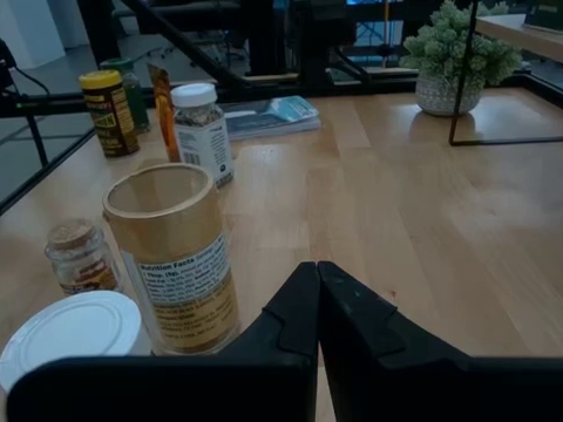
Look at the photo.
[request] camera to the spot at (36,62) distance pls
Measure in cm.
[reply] 441.0 centimetres
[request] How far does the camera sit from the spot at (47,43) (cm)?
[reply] 467.8 centimetres
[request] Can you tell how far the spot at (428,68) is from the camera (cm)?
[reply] 52.5 centimetres
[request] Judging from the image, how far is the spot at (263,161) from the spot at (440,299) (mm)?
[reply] 279 millimetres
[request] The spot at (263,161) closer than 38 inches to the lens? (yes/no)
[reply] yes
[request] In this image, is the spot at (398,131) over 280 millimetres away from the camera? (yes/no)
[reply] yes
